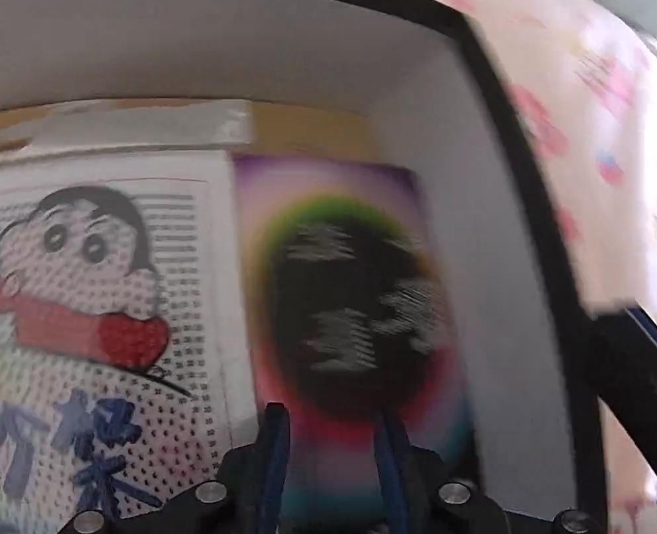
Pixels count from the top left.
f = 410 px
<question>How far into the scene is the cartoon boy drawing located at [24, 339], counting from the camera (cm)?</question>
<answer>10.0 centimetres</answer>
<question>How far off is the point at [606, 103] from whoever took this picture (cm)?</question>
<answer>30.4 centimetres</answer>
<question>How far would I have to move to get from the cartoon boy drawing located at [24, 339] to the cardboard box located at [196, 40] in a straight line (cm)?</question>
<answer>12.1 centimetres</answer>
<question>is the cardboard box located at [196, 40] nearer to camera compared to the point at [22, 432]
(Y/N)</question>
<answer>N</answer>
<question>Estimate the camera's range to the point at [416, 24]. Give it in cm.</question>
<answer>14.7 centimetres</answer>
